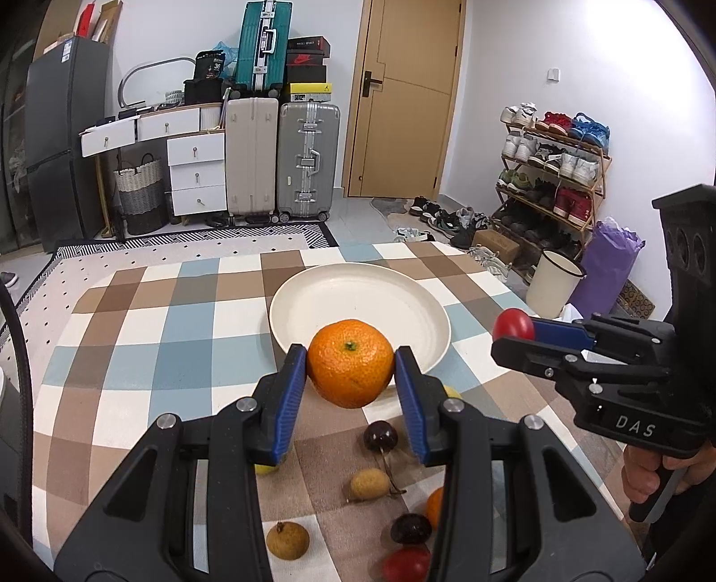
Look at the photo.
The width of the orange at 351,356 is 3.8 centimetres.
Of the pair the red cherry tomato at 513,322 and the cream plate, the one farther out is the cream plate.
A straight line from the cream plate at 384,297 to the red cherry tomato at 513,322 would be 22.0 centimetres long.
